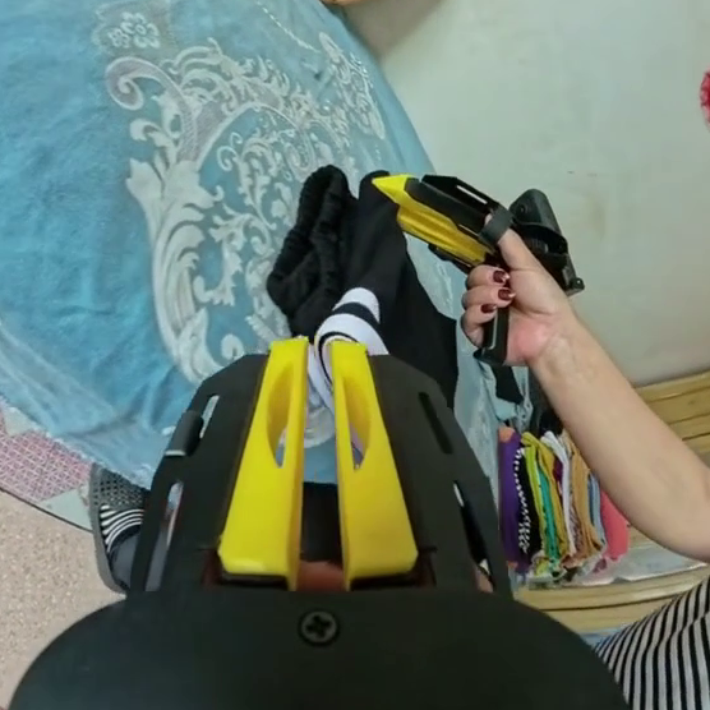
<question>Would you say the spot at <376, 161> sits under 30 centimeters away from the camera?</question>
<answer>No</answer>
<question>In terms of distance from the camera, does the spot at <179, 374> exceed the spot at <407, 148>?</question>
<answer>No</answer>
<question>does the spot at <599, 262> sit closer to the lens than the spot at <572, 123> does</question>
<answer>No</answer>
<question>For this image, determine the depth of the spot at <611, 129>.</question>
<answer>103.0 centimeters</answer>
